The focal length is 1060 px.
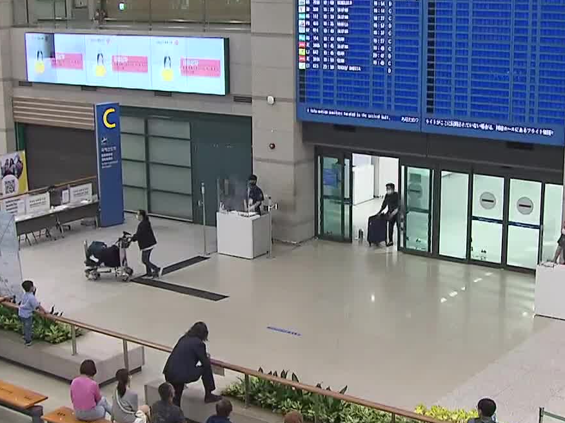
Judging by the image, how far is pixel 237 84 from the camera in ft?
66.5

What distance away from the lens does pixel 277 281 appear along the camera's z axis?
17.6 metres

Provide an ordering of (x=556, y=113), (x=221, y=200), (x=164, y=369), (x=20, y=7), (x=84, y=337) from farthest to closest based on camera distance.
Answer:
(x=20, y=7) → (x=221, y=200) → (x=556, y=113) → (x=84, y=337) → (x=164, y=369)

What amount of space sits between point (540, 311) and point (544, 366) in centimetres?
216

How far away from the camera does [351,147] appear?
759 inches

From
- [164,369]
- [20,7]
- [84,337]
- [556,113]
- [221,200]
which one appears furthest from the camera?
[20,7]

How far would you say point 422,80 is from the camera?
17.8 metres

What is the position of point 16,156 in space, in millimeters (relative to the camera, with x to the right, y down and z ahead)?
(-5557, -1145, 22363)

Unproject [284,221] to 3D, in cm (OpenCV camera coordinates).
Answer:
(5, 19, 1989)

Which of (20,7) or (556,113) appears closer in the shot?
(556,113)

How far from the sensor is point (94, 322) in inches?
607

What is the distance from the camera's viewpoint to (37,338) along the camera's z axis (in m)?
13.6

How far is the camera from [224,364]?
11249 mm

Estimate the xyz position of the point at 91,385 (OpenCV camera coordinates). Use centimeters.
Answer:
(-194, 177, 1081)

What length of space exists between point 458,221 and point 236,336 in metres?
5.41

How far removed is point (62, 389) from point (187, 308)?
3616mm

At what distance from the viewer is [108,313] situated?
15.9 m

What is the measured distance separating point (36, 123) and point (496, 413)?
48.2 feet

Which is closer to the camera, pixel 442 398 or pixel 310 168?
pixel 442 398

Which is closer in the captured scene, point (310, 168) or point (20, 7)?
point (310, 168)

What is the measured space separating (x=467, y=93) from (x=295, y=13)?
3627 mm

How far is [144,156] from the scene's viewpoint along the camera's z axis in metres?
22.4

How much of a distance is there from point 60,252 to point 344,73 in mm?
6146
